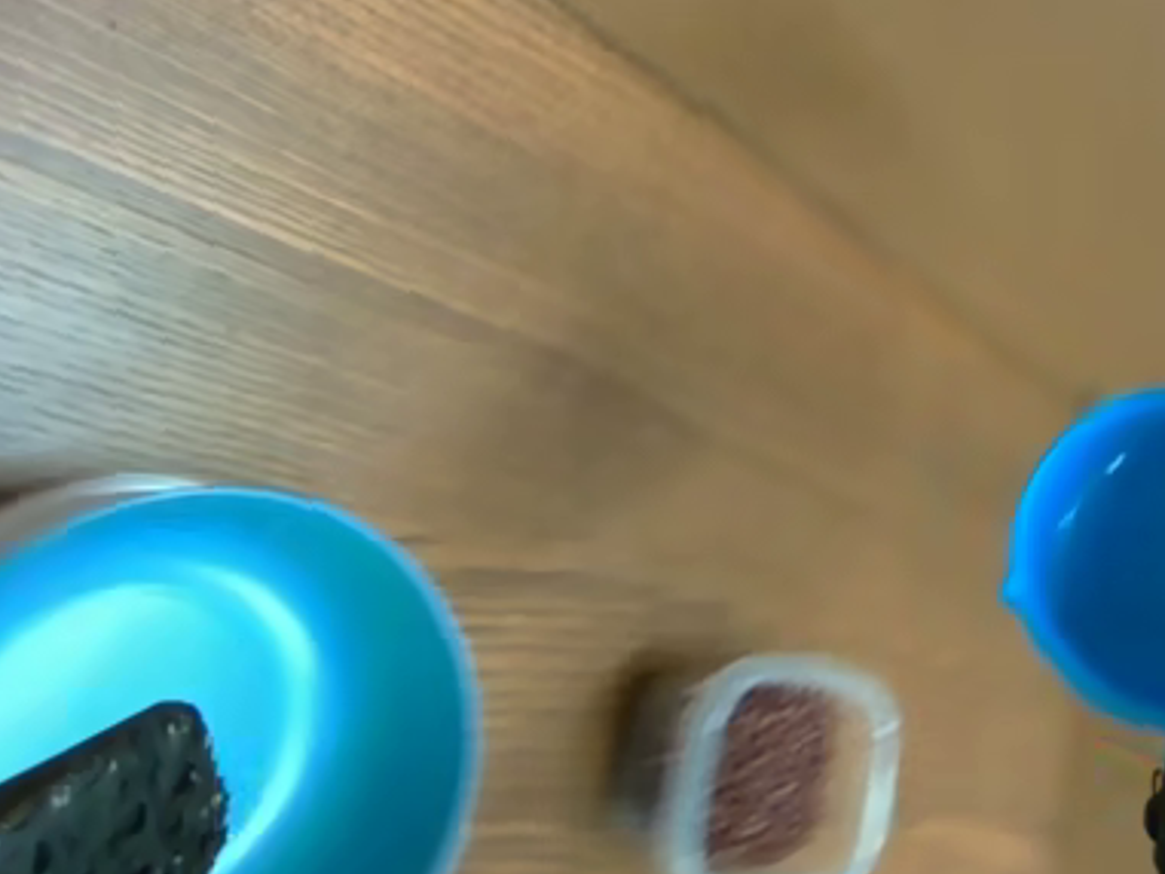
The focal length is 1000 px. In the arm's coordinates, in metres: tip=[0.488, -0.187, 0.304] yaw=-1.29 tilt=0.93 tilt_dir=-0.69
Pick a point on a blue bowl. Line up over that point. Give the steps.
Blue bowl: pixel (218, 600)
Where the gripper would land: (32, 549)
Gap right in the picture ≈ 0.065 m
Gap up in the picture ≈ -0.027 m
Picture right, in the arm's axes = (cos(yaw), sin(yaw)) = (cos(-1.29), sin(-1.29)) = (0.277, -0.961)
Picture up, in the arm's axes = (-sin(yaw), cos(yaw)) = (0.961, 0.277)
Move = gap right × picture right + gap up × picture up = 0.065 × (0.277, -0.961) + (-0.027) × (0.961, 0.277) = (-0.008, -0.070) m
New position = tip + move = (0.488, -0.187) + (-0.008, -0.070) = (0.480, -0.257) m
Length of the move = √((-0.008)² + (-0.070)²) = 0.070 m
Lined up already (within 0.02 m)? 0.070 ≥ 0.02, so no
